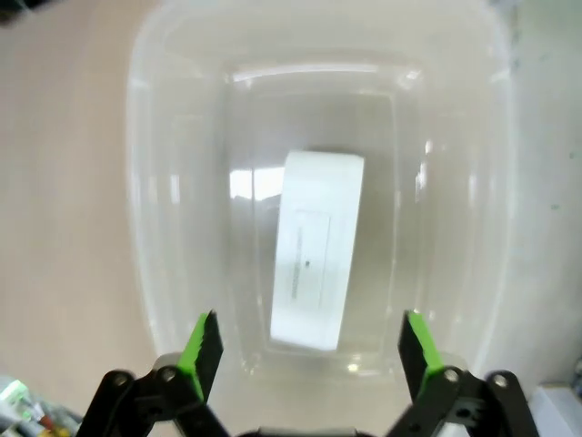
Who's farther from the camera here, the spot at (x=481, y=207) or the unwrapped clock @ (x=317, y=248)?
Farther: the spot at (x=481, y=207)
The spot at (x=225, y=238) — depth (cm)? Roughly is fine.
The camera is 29 centimeters from the spot at (x=225, y=238).
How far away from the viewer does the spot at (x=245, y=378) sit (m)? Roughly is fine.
0.32 meters or so.
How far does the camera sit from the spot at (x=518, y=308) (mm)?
Approximately 266 millimeters.
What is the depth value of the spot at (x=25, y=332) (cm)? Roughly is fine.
That's 37 centimeters.
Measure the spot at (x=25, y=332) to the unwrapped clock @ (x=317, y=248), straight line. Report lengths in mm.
Close to 487 millimeters.
